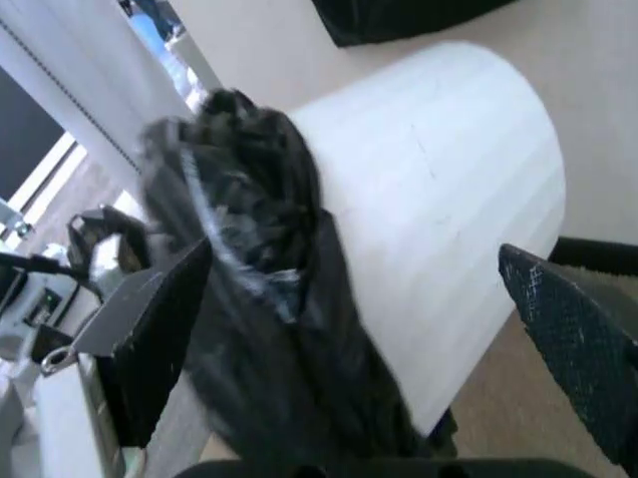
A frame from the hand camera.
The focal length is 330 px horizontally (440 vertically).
Quick one: point (628,70) nearer the lens than point (590,317)? True or false?
Answer: false
Quick one: point (593,361) nearer the lens than point (106,30)? True or false?
Answer: true
Quick one: point (198,21) nearer the lens than point (584,149)? True or false?
Answer: false
What's the depth of point (115,56) in this frame?
Answer: approximately 1169 millimeters
Quick check: how far is point (584,149) from point (593,361)?
Answer: approximately 466 millimeters
From point (628,70), how far is point (590,317)?
Answer: approximately 406 millimeters
How far is point (115,56) from point (106,30)?
Answer: approximately 66 millimeters
